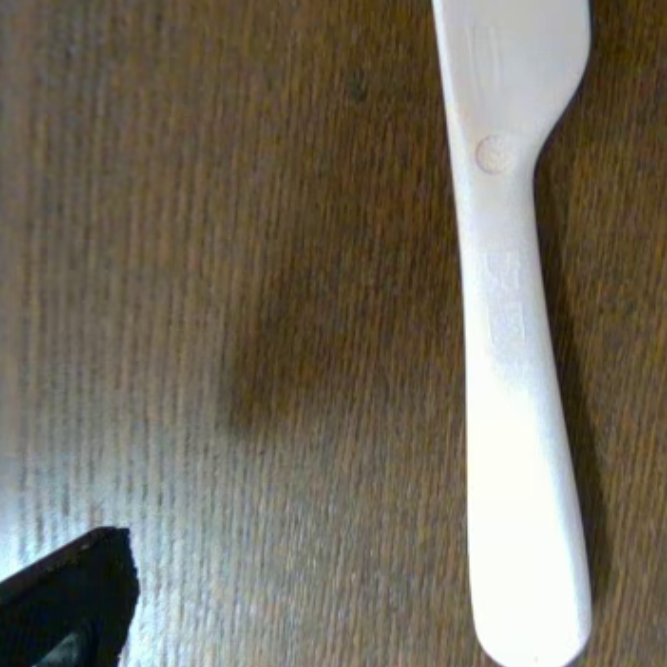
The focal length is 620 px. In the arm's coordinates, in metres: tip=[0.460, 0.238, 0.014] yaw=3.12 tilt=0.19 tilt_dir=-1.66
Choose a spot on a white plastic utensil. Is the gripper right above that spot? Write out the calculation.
White plastic utensil: at (512, 37)
Spot straight below the gripper: (407, 491)
Offset right in the image ≈ 0.015 m
Offset up in the image ≈ 0.076 m
Image right, in the arm's axes = (cos(yaw), sin(yaw)) = (cos(3.12), sin(3.12)) = (-1.000, 0.022)
Image up, in the arm's axes = (-sin(yaw), cos(yaw)) = (-0.022, -1.000)
Move = offset right × image right + offset up × image up = 0.015 × (-1.000, 0.022) + 0.076 × (-0.022, -1.000) = (-0.017, -0.076) m
Goal = tip + move = (0.460, 0.238) + (-0.017, -0.076) = (0.443, 0.162) m
Length of the move = √((-0.017)² + (-0.076)²) = 0.078 m
Lined up (within 0.02 m)? 0.078 ≥ 0.02, so no
